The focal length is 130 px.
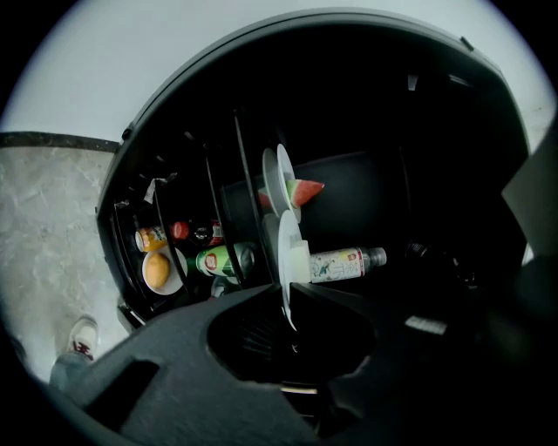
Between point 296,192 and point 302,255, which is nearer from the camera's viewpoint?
point 302,255

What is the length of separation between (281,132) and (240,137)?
0.118 metres

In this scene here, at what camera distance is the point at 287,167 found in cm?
26.7

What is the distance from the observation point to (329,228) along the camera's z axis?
33.9 centimetres

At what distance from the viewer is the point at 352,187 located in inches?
12.49

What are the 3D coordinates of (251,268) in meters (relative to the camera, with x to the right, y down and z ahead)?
(-0.062, 0.099, 0.262)

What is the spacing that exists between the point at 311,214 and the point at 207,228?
0.253 metres

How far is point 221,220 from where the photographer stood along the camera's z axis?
0.524 feet

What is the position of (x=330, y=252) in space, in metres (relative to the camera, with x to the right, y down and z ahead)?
(0.107, 0.067, 0.276)

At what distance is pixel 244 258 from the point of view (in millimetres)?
247

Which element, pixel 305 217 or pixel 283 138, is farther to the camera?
pixel 305 217

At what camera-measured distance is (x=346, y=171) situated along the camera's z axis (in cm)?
31.6

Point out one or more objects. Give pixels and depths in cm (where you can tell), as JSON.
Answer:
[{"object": "watermelon slice", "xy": [307, 188], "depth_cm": 21.0}, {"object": "green can", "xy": [218, 259], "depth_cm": 23.5}, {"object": "bowl", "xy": [157, 271]}, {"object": "clear bottle", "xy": [344, 263]}, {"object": "white plate", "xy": [286, 253]}]

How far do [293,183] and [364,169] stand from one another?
9.49 inches

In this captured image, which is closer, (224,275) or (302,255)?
(302,255)

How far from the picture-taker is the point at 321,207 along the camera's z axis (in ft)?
1.114

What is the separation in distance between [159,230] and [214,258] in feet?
0.675

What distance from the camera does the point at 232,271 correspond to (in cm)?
23.2
